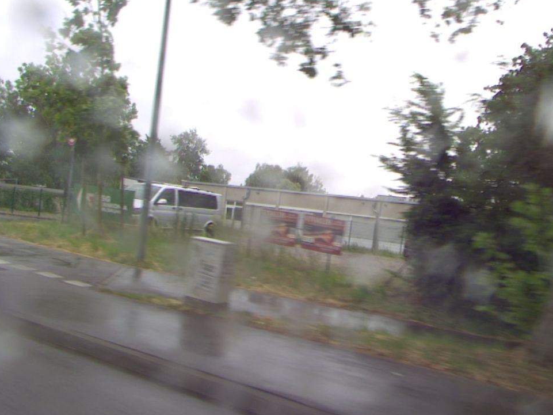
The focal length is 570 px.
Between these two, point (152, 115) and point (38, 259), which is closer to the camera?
point (38, 259)

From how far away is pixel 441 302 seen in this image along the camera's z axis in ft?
38.5

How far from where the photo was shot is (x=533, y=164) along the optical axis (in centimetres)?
894

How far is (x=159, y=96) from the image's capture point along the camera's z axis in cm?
1225

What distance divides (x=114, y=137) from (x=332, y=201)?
3188cm

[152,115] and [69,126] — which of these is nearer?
[152,115]

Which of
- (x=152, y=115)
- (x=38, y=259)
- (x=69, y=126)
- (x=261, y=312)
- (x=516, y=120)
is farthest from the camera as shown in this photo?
(x=69, y=126)

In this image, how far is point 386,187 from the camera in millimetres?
12980

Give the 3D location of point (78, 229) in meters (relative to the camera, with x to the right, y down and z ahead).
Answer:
(-6.15, 0.70, 18.41)

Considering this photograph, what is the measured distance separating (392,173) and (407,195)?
1.96 feet

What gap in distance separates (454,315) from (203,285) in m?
5.80

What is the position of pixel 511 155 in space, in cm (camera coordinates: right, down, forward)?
(417, -90, 978)

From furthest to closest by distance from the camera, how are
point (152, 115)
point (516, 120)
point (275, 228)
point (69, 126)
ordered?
point (69, 126), point (275, 228), point (152, 115), point (516, 120)

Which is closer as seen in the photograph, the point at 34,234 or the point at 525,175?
the point at 525,175

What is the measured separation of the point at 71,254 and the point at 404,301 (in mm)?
7333

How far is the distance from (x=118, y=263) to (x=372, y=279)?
6.55 metres

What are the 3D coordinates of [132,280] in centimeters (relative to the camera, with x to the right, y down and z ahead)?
(-255, 126, 1039)

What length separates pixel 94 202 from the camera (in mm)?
18880

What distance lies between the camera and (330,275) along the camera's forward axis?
13.5m

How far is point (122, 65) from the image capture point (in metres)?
15.9

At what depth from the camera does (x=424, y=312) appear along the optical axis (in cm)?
1118

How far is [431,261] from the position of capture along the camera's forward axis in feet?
39.0

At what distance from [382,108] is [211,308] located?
6.47m
